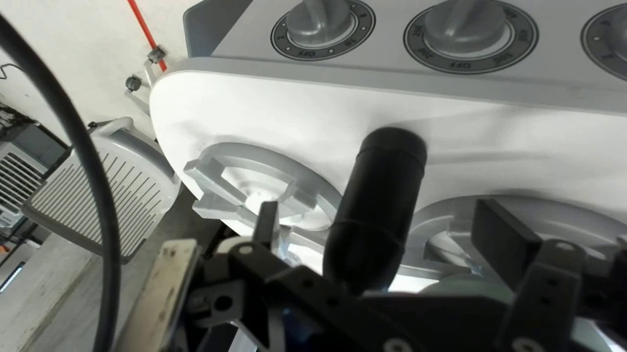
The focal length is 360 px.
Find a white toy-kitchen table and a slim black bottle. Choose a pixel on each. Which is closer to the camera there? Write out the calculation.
White toy-kitchen table: pixel (274, 110), depth ≈ 18.8 cm
Slim black bottle: pixel (380, 200), depth ≈ 14.7 cm
Depths: 14.7 < 18.8
Answer: slim black bottle
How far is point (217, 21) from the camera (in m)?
0.314
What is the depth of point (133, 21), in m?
1.611
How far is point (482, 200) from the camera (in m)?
0.155
